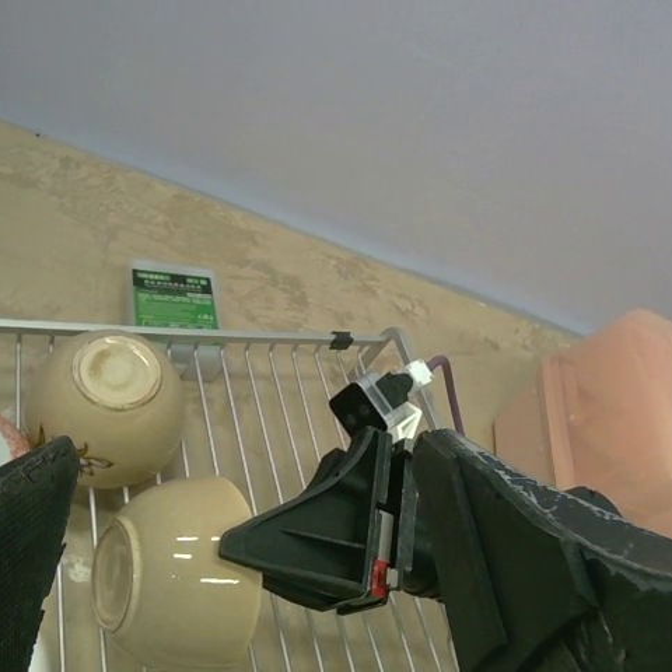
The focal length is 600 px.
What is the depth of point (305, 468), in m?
0.545
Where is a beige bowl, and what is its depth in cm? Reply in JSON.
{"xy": [177, 598], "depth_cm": 30.3}
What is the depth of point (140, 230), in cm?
63.9
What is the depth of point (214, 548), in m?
0.316
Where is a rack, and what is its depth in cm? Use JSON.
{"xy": [259, 433], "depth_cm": 54.8}
